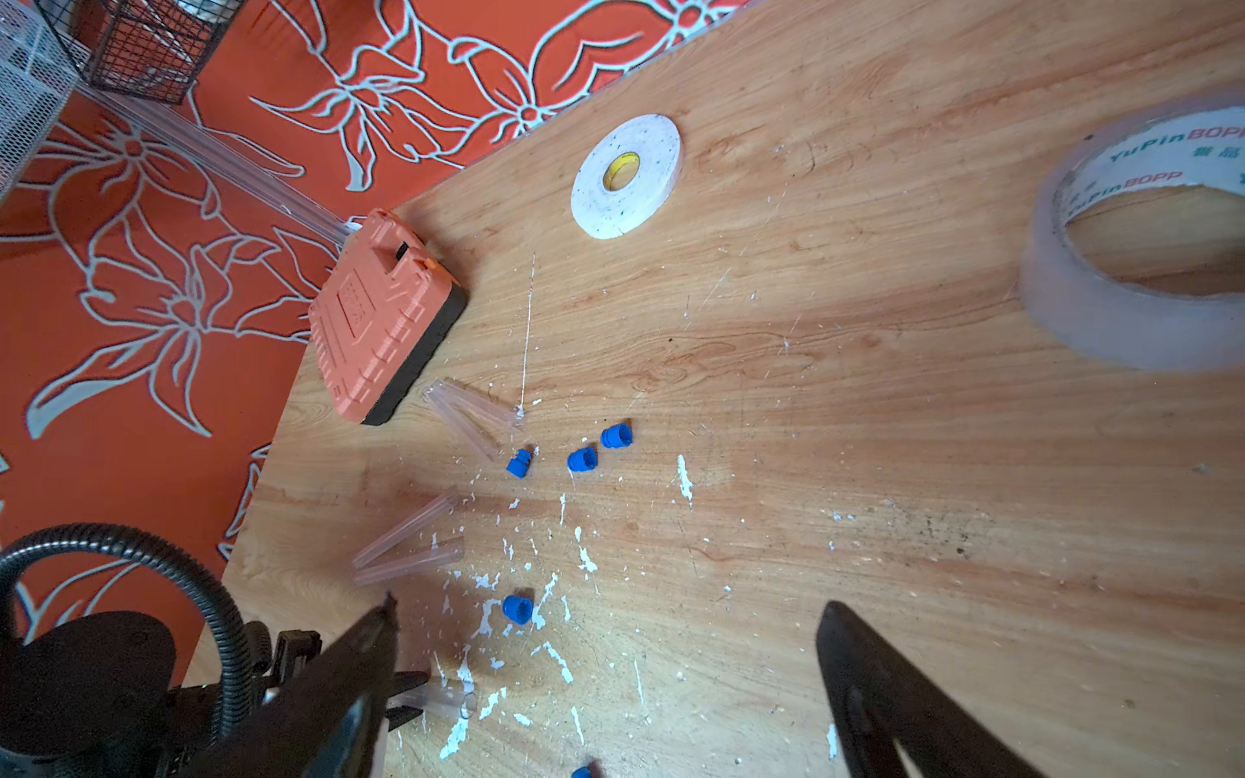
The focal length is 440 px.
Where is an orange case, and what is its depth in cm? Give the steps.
Pixel: (391, 301)
Opposite edges: (329, 389), (425, 247)
Size in pixels = √((425 - 329)² + (389 - 247)²) = 171 px
Real size ≈ 19.1 cm
Depth = focal length × real size / size in pixels = 440 × 19.1 / 171 = 49.1 cm
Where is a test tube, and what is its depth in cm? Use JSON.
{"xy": [447, 500], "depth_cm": 40.2}
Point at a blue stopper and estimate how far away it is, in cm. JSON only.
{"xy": [616, 439], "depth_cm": 31.5}
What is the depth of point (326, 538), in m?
0.51
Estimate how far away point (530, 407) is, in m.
0.40
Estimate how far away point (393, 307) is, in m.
0.50
